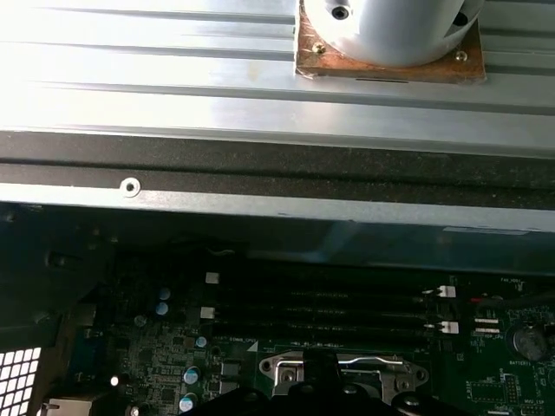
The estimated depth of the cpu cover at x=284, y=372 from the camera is 20 centimeters.
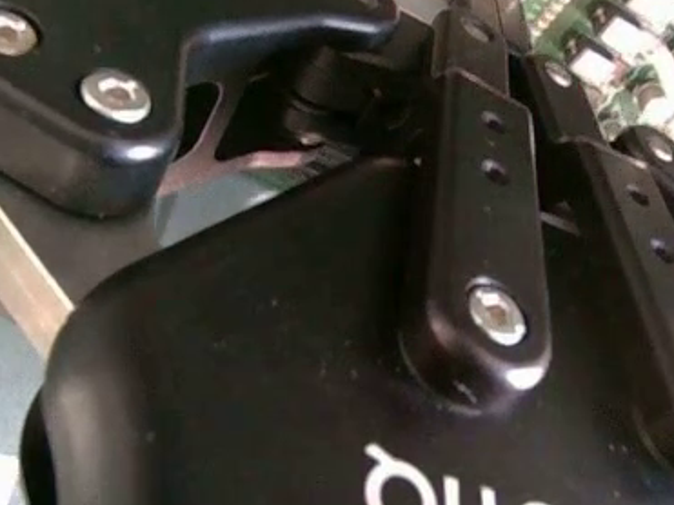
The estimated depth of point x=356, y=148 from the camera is 11 centimeters.
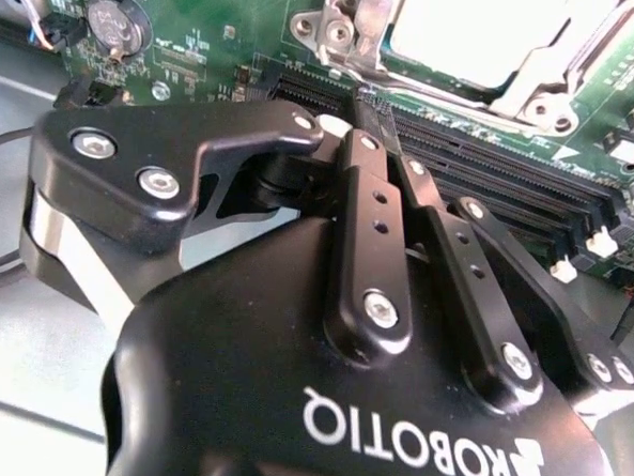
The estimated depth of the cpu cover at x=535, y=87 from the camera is 13 centimeters.
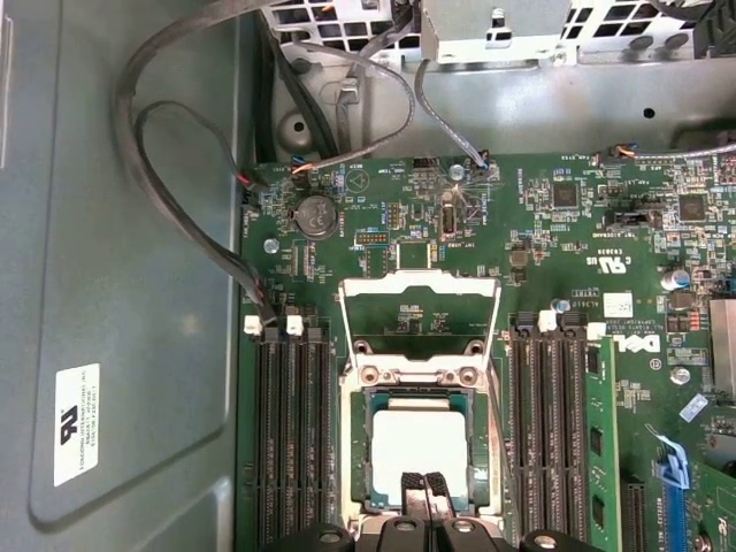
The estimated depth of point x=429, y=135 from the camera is 25 centimeters.
